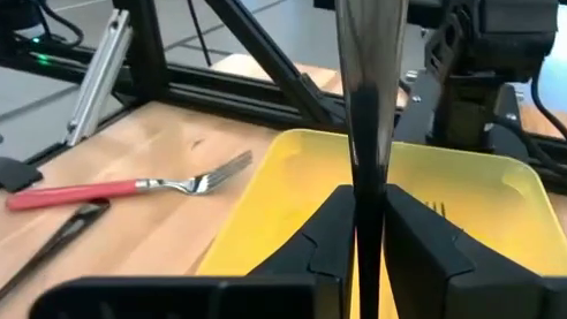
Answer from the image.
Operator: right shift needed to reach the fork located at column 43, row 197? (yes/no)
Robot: No
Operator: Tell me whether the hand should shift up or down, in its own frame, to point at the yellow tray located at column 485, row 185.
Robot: Down
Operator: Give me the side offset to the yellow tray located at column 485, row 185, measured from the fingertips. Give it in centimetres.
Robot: Right by 10.4 centimetres
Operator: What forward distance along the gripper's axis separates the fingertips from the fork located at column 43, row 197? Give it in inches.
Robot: ~6.6 inches
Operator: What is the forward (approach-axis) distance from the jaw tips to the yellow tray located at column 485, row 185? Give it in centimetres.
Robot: ~15.9 centimetres
